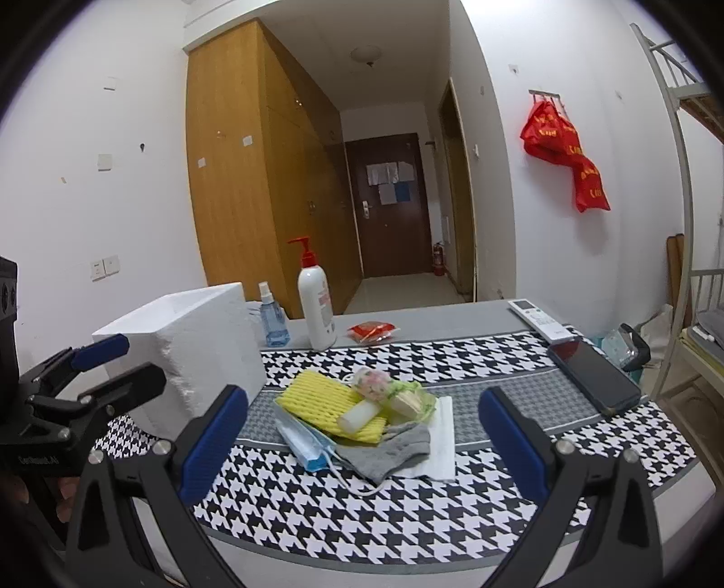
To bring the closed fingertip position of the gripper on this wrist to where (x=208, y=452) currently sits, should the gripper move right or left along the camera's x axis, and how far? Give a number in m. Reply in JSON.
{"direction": "left", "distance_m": 0.051}

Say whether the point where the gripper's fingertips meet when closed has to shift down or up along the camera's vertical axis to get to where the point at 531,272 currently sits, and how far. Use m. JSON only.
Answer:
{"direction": "up", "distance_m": 0.218}

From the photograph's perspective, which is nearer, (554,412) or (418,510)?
(418,510)

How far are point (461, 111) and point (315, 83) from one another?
5.522ft

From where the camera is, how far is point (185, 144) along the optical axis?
131.5 centimetres

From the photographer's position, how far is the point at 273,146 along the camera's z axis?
1.422 metres

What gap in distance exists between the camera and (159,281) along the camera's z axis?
1212 mm

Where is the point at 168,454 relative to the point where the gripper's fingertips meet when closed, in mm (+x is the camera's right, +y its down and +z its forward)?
(-59, 7, -70)

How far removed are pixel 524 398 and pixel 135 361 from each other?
45.6 cm

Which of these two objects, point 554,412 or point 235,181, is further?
point 235,181

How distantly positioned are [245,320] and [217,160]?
1522mm

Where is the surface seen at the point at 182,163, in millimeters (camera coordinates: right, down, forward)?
(-1155, -923, 1320)

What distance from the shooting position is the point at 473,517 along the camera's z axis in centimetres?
16.1

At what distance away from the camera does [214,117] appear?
1246 millimetres

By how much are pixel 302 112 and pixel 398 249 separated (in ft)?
7.885

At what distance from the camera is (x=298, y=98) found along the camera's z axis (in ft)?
5.845

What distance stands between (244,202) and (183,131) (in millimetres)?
763

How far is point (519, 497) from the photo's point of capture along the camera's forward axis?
16.4cm

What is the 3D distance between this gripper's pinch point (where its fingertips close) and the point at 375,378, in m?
0.154

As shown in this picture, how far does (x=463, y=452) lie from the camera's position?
0.762 feet

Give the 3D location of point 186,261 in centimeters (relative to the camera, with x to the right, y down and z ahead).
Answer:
(-107.8, -28.7, 143.8)

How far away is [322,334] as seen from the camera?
479 millimetres

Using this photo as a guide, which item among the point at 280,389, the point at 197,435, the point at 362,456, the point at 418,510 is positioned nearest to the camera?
the point at 197,435

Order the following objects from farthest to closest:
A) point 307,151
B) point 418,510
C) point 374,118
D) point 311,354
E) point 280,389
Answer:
point 374,118 > point 307,151 > point 311,354 > point 280,389 > point 418,510

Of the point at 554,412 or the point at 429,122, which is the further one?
the point at 429,122

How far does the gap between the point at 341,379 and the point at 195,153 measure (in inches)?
70.34

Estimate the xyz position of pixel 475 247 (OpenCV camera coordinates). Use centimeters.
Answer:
(87.5, -47.2, 199.6)
